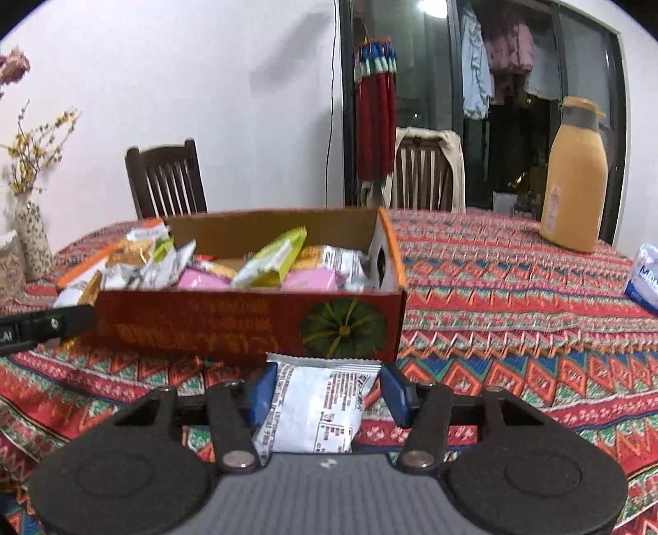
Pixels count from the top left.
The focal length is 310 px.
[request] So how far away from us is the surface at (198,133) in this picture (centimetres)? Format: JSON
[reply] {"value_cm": 117.8}
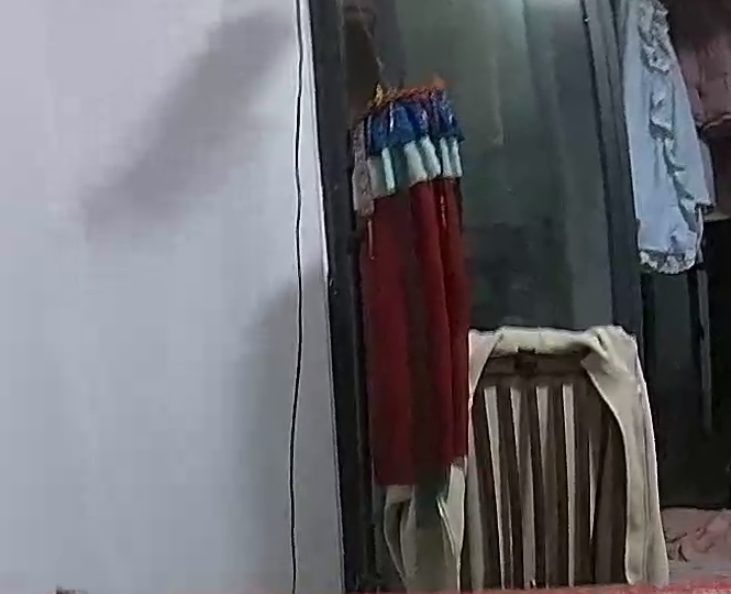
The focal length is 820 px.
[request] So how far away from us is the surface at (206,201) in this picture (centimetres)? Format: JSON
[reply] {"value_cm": 200.5}
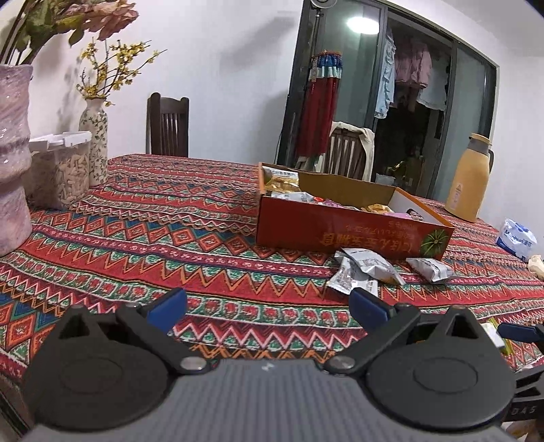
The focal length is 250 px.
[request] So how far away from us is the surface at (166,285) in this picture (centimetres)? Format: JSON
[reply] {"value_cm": 23.6}
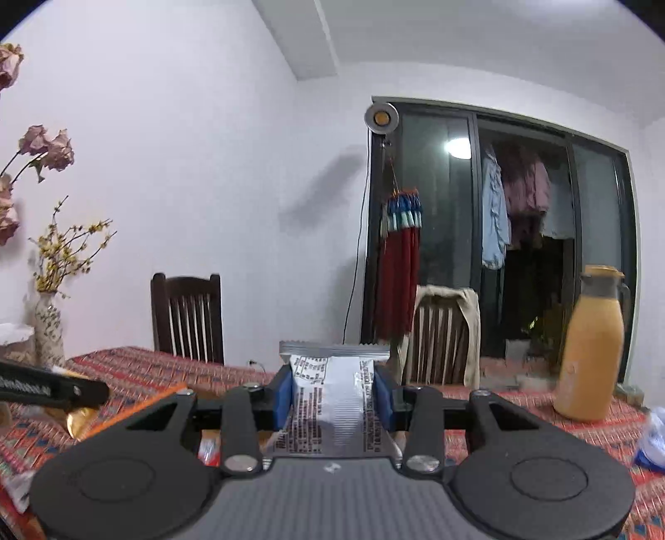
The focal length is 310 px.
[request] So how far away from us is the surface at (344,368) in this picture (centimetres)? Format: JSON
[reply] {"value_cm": 12.5}
